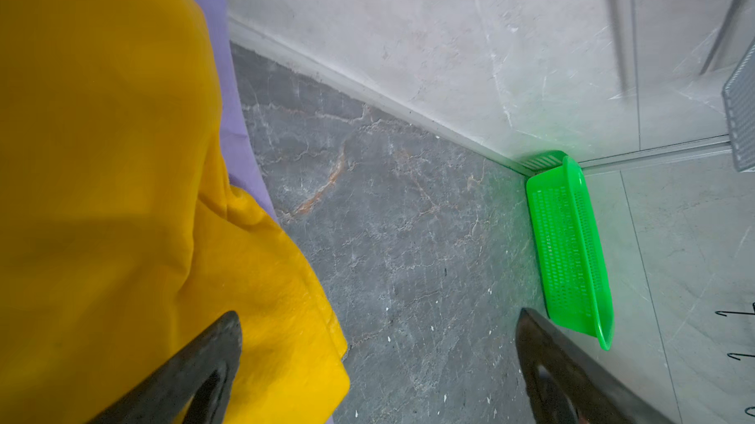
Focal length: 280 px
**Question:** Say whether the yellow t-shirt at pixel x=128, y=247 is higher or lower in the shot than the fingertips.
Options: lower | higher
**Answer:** higher

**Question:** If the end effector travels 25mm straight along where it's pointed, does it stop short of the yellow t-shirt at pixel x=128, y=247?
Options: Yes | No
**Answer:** No

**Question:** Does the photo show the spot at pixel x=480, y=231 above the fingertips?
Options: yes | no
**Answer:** yes

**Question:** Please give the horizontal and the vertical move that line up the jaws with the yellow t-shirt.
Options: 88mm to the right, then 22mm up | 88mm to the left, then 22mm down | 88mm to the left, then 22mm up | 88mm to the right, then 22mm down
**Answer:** 88mm to the left, then 22mm up

